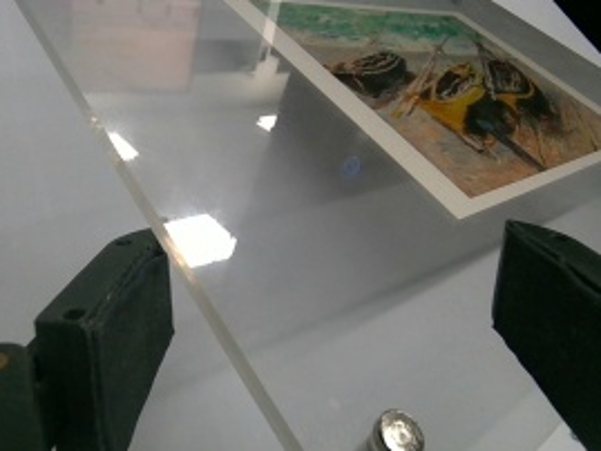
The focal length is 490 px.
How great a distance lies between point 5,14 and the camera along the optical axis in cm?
16.4

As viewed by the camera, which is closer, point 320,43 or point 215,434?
point 215,434

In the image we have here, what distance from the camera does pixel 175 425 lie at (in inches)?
4.81

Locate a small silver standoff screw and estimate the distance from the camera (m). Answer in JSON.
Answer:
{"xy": [396, 436], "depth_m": 0.066}

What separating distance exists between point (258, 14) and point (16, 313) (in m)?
0.14

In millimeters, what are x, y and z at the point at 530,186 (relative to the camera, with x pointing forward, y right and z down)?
(163, 76, -13)

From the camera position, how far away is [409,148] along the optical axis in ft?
0.48

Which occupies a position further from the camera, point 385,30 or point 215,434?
point 385,30

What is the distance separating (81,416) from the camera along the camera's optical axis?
62 millimetres

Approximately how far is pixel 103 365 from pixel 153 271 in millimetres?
19

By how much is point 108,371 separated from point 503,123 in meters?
0.18

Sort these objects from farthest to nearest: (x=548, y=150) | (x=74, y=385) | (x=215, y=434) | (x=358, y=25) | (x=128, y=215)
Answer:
(x=358, y=25) → (x=548, y=150) → (x=128, y=215) → (x=215, y=434) → (x=74, y=385)

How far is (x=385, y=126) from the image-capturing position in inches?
6.17

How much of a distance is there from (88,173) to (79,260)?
0.100 feet

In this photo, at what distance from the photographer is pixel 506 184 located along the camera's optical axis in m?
0.16

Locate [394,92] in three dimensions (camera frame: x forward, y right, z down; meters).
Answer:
(0.179, 0.034, -0.049)

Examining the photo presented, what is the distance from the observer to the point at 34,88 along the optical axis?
154 millimetres

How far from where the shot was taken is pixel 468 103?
0.20 metres
